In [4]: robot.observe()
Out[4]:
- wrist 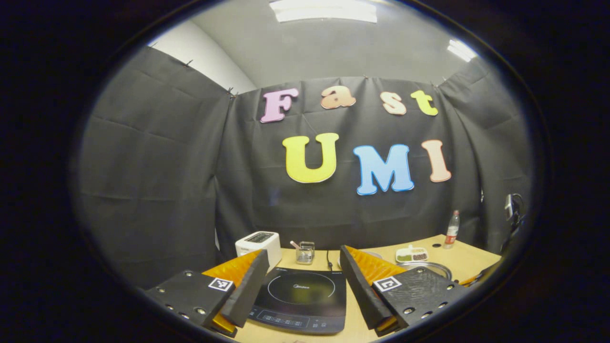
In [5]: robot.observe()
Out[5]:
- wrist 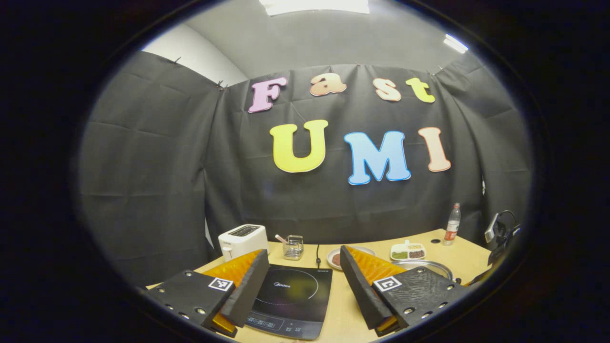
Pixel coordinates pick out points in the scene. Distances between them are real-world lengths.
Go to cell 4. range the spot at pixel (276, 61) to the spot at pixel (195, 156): 2.378 meters.
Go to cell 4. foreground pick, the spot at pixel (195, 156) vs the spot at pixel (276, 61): The spot at pixel (195, 156).
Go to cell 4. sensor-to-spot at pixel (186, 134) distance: 0.785 meters.
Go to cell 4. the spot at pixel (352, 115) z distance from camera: 0.949 meters.
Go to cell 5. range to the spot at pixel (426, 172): 0.716 meters.
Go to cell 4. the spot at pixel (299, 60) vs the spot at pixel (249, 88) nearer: The spot at pixel (299, 60).
